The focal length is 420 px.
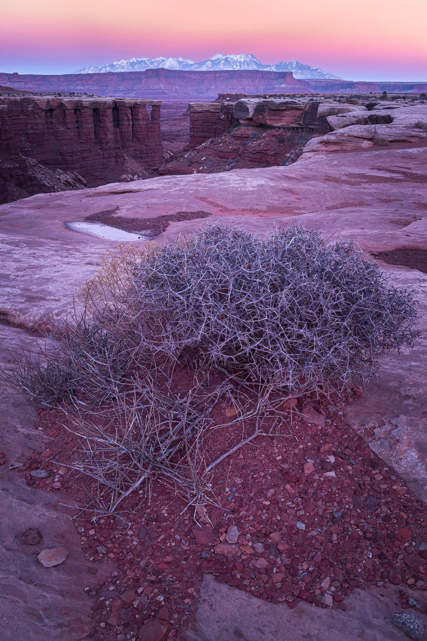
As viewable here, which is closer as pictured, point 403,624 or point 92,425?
point 403,624

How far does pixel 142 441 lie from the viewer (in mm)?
2336

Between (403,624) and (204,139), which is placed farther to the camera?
(204,139)

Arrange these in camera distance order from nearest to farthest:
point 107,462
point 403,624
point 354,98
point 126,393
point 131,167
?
point 403,624 → point 107,462 → point 126,393 → point 354,98 → point 131,167

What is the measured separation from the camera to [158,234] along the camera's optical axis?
8.59 meters

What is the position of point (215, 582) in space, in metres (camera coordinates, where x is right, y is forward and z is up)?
(0.01, 1.97, -1.24)

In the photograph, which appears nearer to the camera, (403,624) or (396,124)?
(403,624)

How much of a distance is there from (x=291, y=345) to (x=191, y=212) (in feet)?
25.8

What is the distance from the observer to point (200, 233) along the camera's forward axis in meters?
3.48

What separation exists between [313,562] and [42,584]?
1.27 meters

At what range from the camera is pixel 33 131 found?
31.8m

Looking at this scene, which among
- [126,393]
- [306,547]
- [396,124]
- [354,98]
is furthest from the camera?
[354,98]

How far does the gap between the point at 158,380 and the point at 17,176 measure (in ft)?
95.8

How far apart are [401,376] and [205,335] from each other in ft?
5.39

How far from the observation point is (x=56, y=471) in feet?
8.47

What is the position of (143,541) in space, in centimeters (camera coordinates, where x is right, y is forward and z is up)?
(-36, 217, -115)

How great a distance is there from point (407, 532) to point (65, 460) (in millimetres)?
1993

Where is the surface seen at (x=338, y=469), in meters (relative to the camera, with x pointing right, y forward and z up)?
(0.74, 2.46, -0.88)

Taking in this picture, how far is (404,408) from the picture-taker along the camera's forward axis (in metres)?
2.82

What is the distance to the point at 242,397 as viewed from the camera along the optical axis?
2.82 m

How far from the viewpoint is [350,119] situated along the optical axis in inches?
784

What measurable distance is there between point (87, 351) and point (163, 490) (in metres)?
1.26

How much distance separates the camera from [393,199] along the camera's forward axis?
10.6 meters
